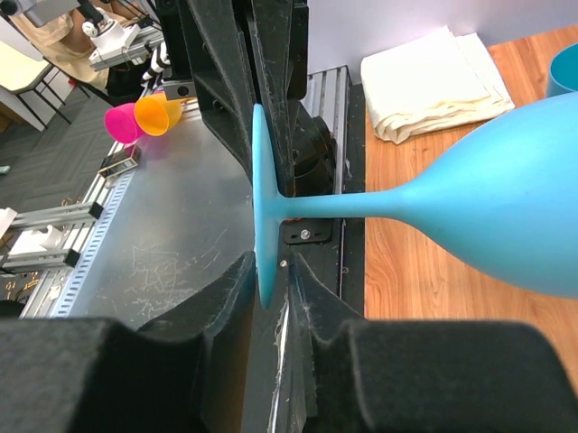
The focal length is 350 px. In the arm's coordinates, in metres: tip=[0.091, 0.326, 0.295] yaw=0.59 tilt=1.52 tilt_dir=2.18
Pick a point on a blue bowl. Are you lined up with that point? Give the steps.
Blue bowl: pixel (563, 77)
Spot straight below the gripper: (371, 390)
Error right in the picture ~ 0.225 m
Error up in the picture ~ 0.214 m
Picture right, in the arm's axes = (cos(yaw), sin(yaw)) = (cos(0.59), sin(0.59)) = (0.831, 0.556)
Picture up, in the arm's axes = (-sin(yaw), cos(yaw)) = (-0.556, 0.831)
Move = error right * picture right + error up * picture up = 0.225 * (0.831, 0.556) + 0.214 * (-0.556, 0.831) = (0.068, 0.303) m
Target = tip + move = (0.091, 0.326) + (0.068, 0.303) = (0.159, 0.629) m
Length of the move = sqrt(0.068**2 + 0.303**2) = 0.311 m
Lined up (within 0.02 m)? 0.311 >= 0.02, so no
